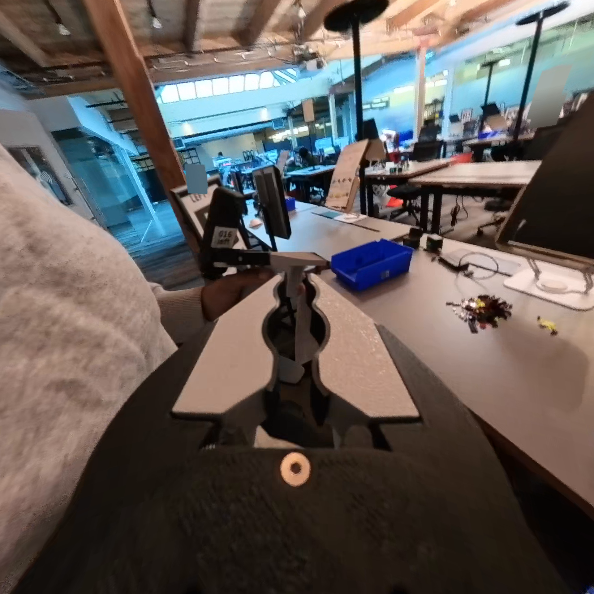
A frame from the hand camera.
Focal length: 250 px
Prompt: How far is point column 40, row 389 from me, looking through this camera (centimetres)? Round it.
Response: It's 14 centimetres away.

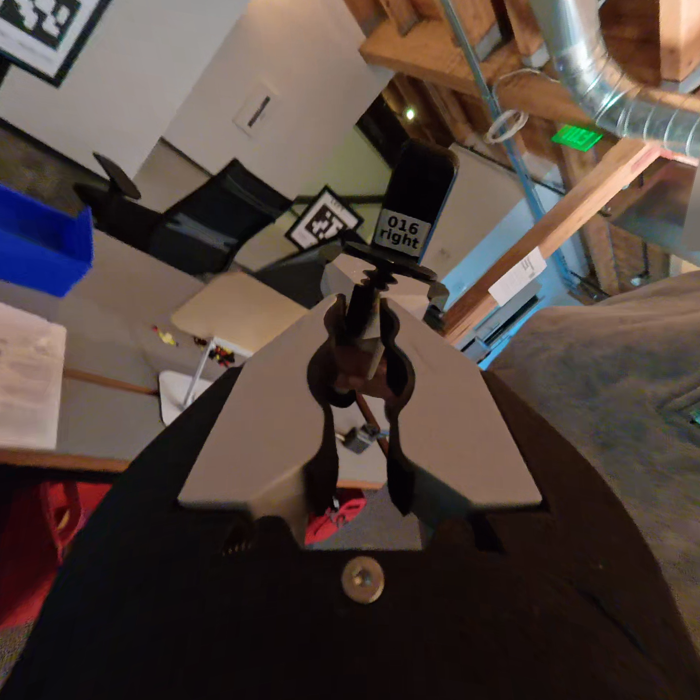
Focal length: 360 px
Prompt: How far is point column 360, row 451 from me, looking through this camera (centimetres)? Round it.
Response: It's 116 centimetres away.

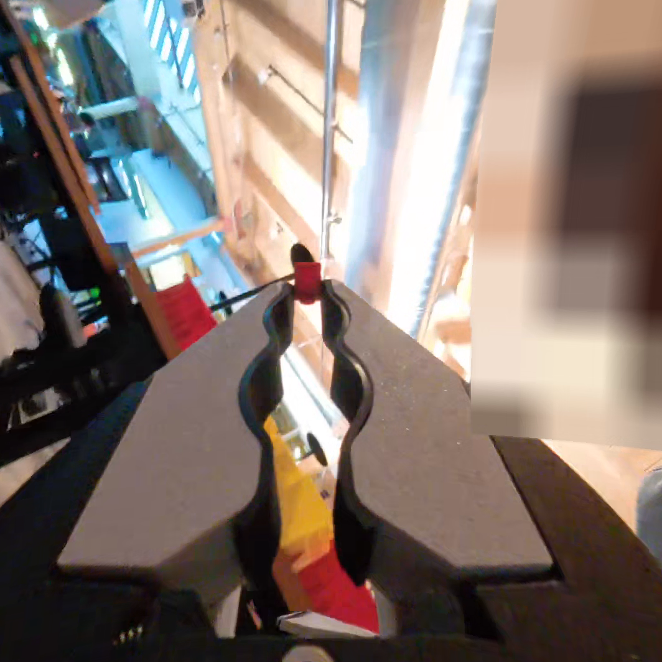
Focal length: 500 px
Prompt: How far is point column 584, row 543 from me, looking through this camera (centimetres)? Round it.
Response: It's 7 centimetres away.

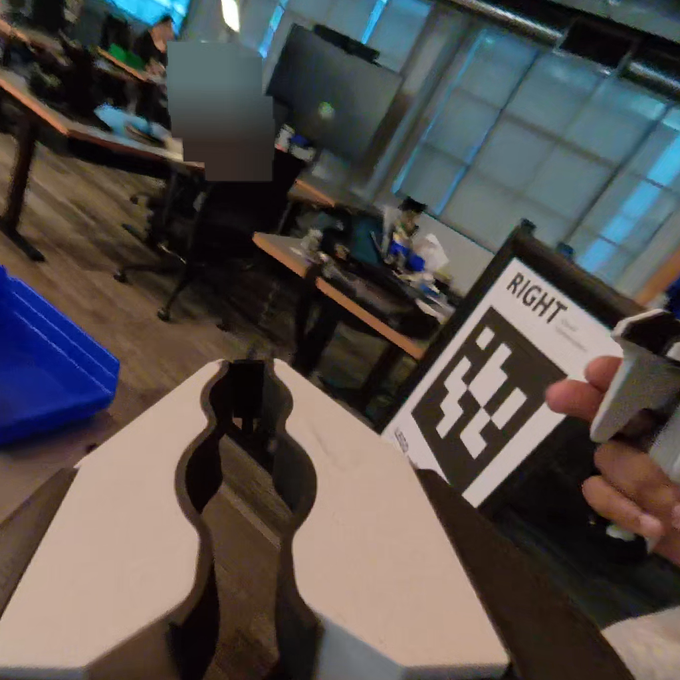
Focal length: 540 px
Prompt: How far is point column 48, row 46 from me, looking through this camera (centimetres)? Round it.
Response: It's 439 centimetres away.

